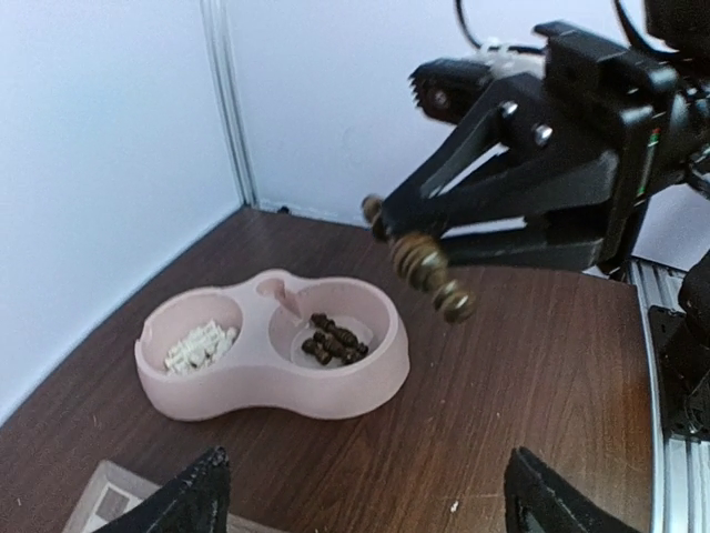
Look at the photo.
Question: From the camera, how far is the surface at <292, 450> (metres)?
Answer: 0.311 metres, roughly.

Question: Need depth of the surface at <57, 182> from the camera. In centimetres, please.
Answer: I'd estimate 38.2 centimetres.

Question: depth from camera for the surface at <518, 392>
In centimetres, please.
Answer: 34.1 centimetres.

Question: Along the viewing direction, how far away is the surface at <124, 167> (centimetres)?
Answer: Depth: 48.0 centimetres.

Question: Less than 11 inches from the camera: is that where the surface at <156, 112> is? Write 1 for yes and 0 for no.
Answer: 0

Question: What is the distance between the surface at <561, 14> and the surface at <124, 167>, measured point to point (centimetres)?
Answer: Estimated: 65.7 centimetres.

